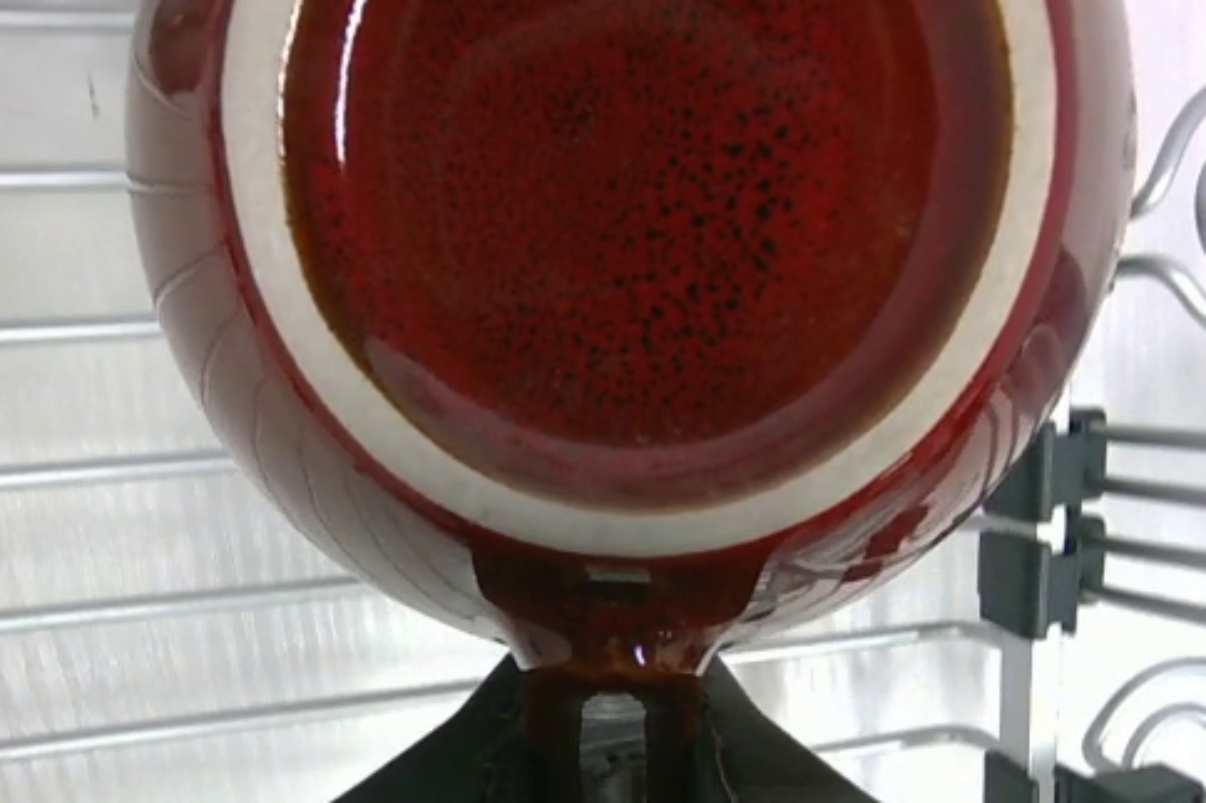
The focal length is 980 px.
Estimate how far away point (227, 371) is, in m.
0.103
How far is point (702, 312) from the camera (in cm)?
10.1
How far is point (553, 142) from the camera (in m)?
0.100
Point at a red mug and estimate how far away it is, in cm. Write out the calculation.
Position in the image: (627, 284)
Edges: (175, 348), (1077, 348)
Apparent span = 1077 - 175 = 902 px
Physical span ≈ 10.1 cm
Depth = focal length * physical span / apparent span = 980 * 10.1 / 902 = 11.0 cm
